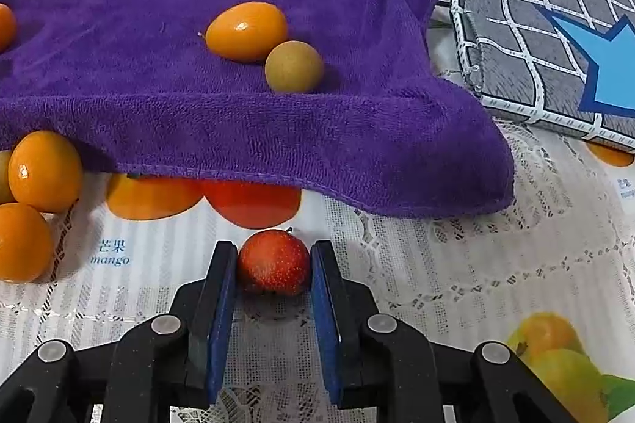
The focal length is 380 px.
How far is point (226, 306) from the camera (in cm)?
9.1
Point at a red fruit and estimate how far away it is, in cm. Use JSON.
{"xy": [274, 260], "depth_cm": 10.9}
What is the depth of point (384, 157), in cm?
12.1
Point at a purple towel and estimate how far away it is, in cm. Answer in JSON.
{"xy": [108, 65], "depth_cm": 20.2}
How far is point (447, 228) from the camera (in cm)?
13.1
